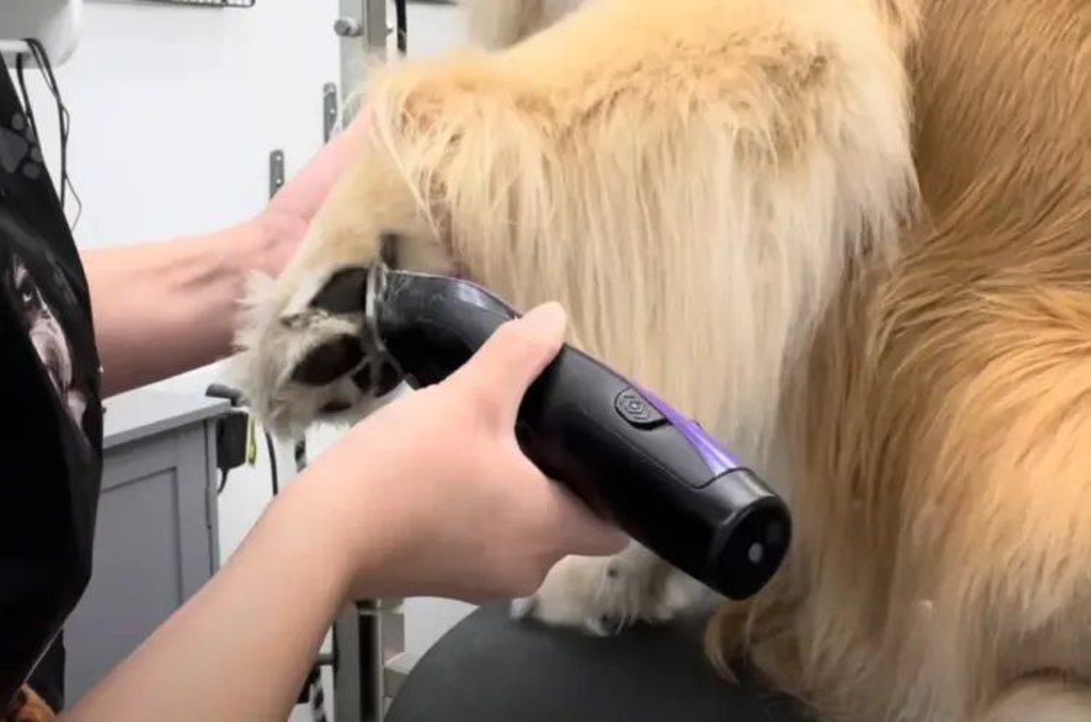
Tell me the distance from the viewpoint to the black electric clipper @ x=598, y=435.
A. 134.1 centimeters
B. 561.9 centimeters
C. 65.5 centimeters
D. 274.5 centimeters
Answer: C
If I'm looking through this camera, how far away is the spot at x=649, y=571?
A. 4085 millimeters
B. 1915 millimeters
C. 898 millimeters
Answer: C
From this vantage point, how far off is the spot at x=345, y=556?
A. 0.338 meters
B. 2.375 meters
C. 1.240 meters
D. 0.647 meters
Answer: D
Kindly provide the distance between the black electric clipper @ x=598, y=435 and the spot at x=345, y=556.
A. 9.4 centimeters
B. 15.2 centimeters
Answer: A
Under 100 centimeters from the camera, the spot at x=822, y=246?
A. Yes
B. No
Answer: A
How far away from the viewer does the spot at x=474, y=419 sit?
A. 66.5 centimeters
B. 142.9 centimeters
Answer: A
